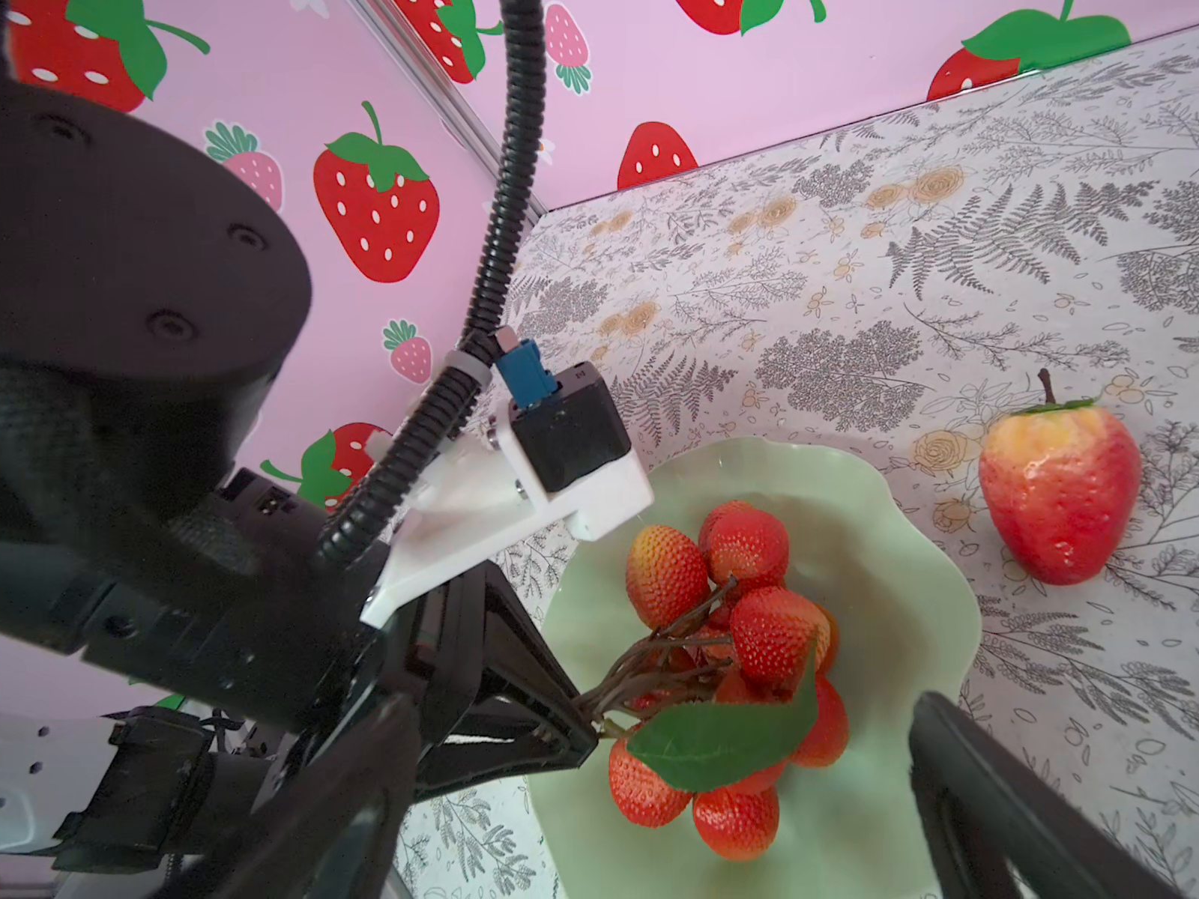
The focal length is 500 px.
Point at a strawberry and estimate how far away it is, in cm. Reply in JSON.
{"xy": [375, 192], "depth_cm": 73.9}
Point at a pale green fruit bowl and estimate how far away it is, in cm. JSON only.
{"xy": [850, 850], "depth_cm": 18.5}
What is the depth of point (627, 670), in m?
0.190
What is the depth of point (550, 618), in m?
0.302
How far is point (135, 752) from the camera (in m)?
0.337
